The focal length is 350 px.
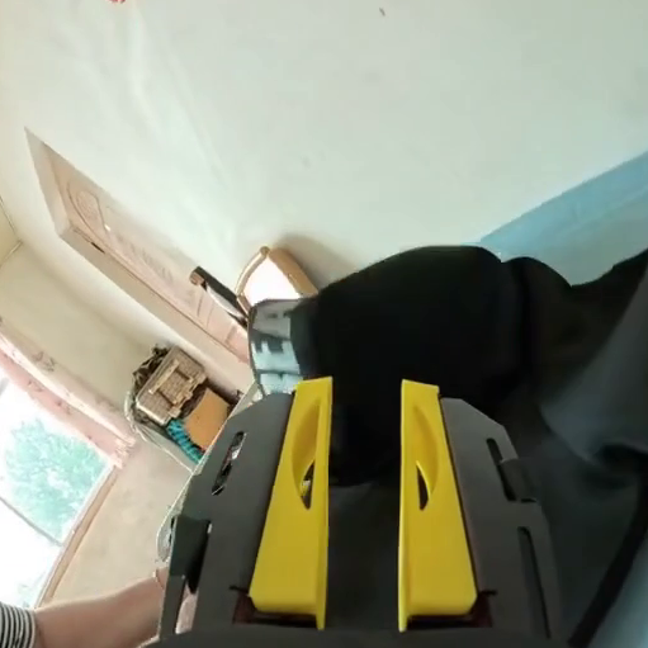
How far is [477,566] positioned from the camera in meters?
0.054

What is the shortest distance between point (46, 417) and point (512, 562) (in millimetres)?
3831

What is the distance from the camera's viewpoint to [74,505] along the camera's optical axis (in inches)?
101.38

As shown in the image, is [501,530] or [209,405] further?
[209,405]

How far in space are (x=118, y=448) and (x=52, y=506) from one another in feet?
3.108

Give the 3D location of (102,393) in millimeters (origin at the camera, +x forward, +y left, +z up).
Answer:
(2864, 2027, -540)

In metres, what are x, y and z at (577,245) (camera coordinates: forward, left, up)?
(0.417, -0.346, 0.126)

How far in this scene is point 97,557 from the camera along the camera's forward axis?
2361 millimetres

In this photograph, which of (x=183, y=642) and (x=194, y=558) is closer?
(x=183, y=642)

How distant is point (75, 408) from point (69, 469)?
57.8 centimetres

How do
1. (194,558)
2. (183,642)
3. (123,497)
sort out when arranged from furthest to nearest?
(123,497), (194,558), (183,642)

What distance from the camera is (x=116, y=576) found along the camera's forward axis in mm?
2333

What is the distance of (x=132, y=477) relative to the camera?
2724 millimetres

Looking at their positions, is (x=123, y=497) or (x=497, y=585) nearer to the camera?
(x=497, y=585)

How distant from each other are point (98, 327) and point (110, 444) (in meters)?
1.071

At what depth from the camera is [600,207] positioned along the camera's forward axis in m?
0.421

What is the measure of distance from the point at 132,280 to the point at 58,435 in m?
1.762

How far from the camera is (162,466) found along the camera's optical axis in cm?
282.5

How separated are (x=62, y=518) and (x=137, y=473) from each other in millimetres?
948

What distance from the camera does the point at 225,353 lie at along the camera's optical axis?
2.463 m

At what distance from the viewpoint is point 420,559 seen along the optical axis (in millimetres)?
57

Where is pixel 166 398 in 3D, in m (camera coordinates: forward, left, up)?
(2.408, 1.145, -0.497)

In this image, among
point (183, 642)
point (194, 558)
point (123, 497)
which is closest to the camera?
point (183, 642)
